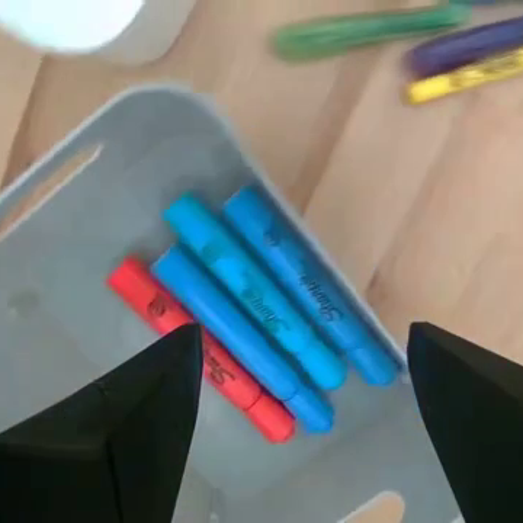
**For someone standing across from the camera and looking straight back at it, is the red marker @ (132, 282) to the right or left of the blue Sharpie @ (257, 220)? Format: JSON**
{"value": "right"}

**If sunlight bounced off a mirror at the blue Sharpie and landed on the red marker @ (132, 282), which way in the frame would the reflected light travel, right or left? Format: JSON**
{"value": "left"}

**If this photo were flipped left-to-right, on which side would the blue marker @ (180, 273) appear, right or left? Format: JSON**
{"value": "right"}

